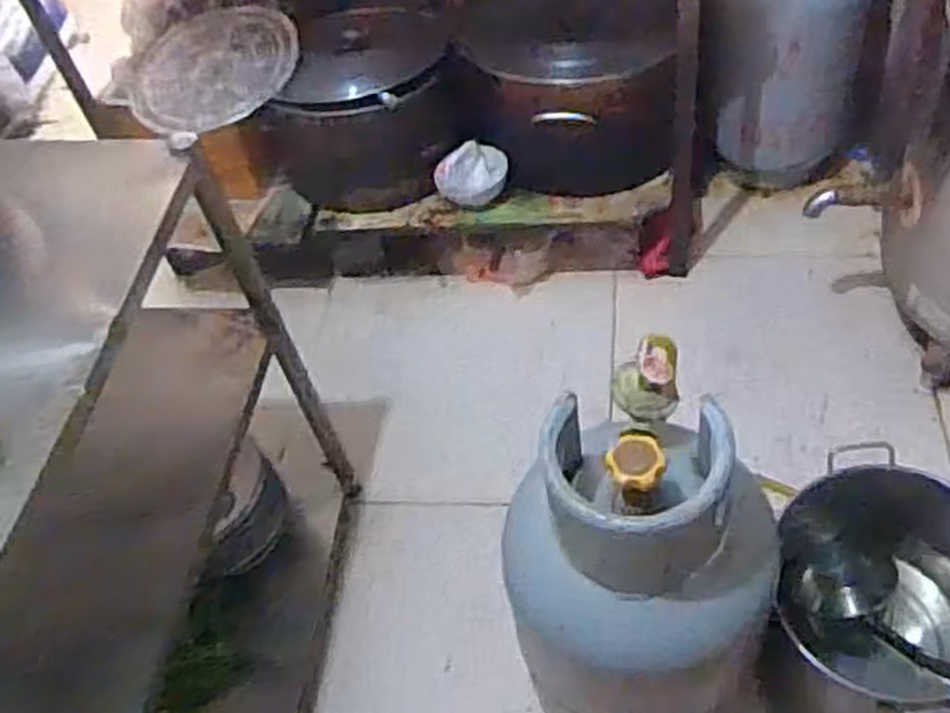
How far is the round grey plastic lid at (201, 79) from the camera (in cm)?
161.4
